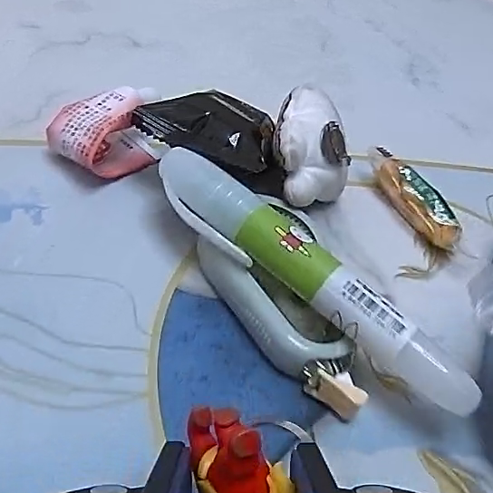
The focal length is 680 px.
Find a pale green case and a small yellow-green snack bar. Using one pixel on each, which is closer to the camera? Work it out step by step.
Pale green case: at (270, 310), depth ≈ 23.6 cm
Small yellow-green snack bar: at (415, 197), depth ≈ 30.7 cm
Comparison: 23.6 < 30.7
Closer to the camera: pale green case
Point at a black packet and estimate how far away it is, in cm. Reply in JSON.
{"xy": [211, 129], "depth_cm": 25.7}
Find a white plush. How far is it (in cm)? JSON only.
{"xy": [313, 142], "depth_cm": 27.2}
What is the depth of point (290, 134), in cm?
26.7
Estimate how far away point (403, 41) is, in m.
0.459
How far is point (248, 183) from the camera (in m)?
0.264
